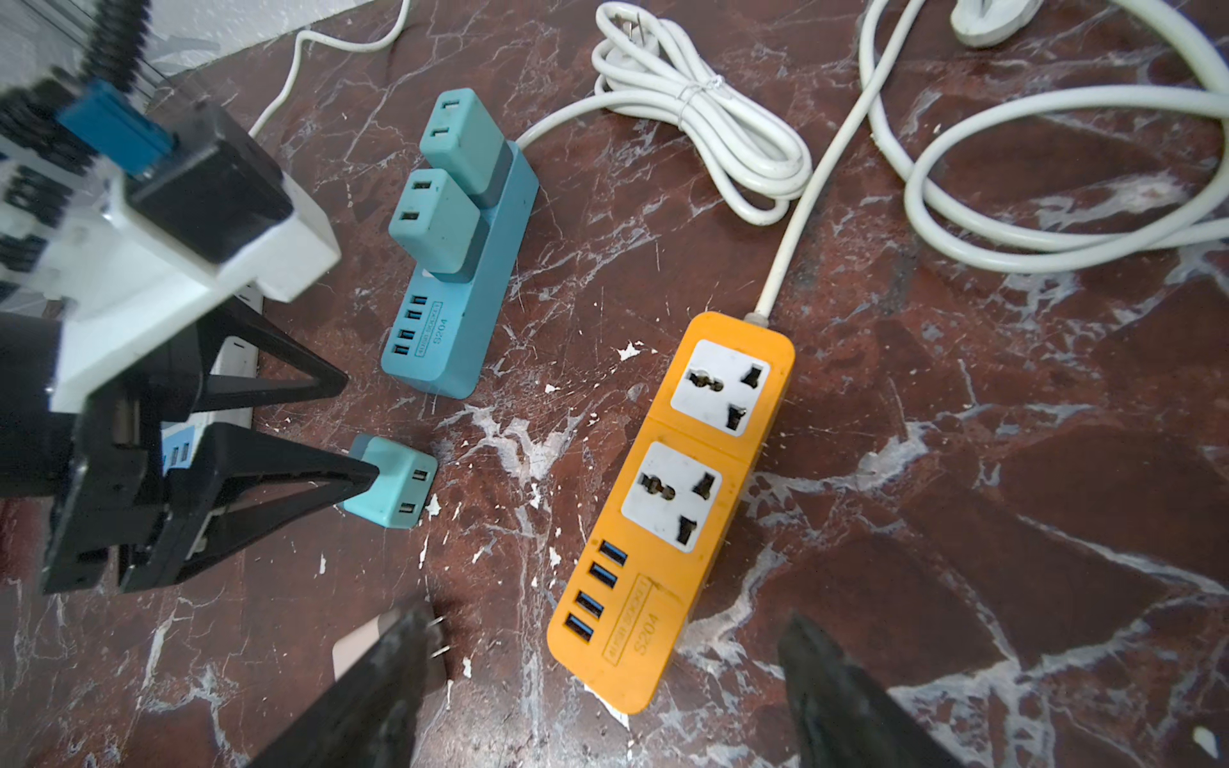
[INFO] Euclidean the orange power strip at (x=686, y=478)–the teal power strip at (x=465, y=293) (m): 0.164
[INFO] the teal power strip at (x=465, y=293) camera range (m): 0.258
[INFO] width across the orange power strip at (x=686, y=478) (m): 0.050
